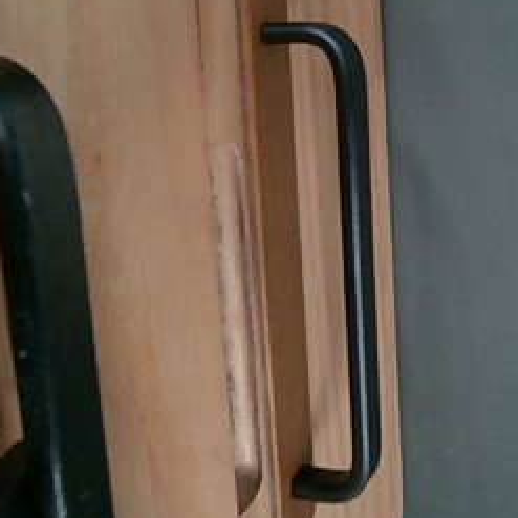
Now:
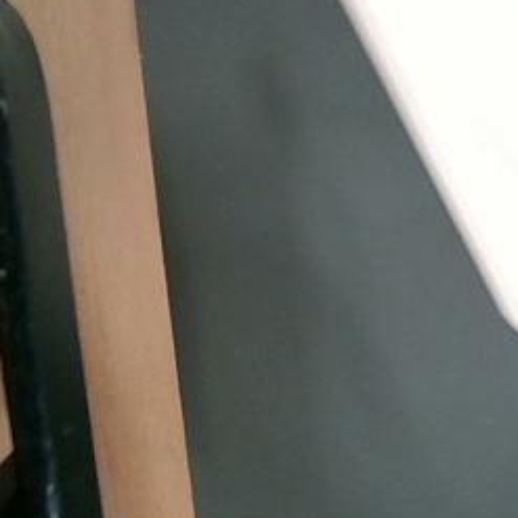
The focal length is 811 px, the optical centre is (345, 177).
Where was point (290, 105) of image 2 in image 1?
out of view
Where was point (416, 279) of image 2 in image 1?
out of view
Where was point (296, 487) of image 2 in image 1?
out of view
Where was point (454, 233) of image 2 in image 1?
out of view
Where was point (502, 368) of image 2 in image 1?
out of view
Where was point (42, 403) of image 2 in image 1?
on the gripper
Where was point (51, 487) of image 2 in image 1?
on the gripper
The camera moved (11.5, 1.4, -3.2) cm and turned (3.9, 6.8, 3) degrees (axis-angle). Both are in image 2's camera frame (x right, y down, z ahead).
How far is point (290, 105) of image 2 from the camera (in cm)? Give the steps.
Match in image 1: out of view, so can't triangulate
Depth ≈ 40.0 cm
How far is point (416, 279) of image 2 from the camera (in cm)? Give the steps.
Match in image 1: out of view, so can't triangulate
Depth ≈ 39.6 cm
